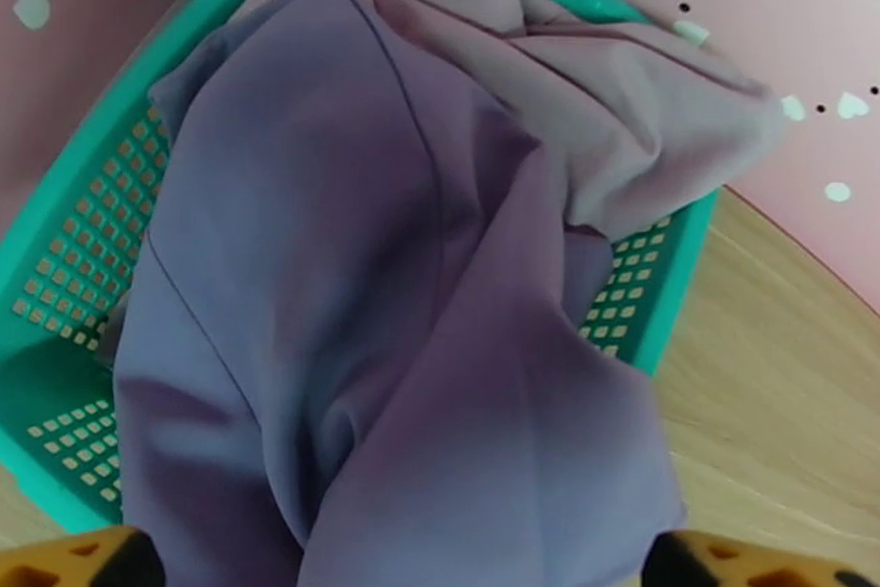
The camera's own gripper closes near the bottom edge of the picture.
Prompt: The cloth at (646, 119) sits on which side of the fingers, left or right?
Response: Right.

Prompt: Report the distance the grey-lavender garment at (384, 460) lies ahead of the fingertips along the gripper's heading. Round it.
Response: Roughly 5 cm.

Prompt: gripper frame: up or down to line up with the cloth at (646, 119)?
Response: Go up.

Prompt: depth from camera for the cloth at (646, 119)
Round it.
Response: The cloth at (646, 119) sits about 25 cm away.

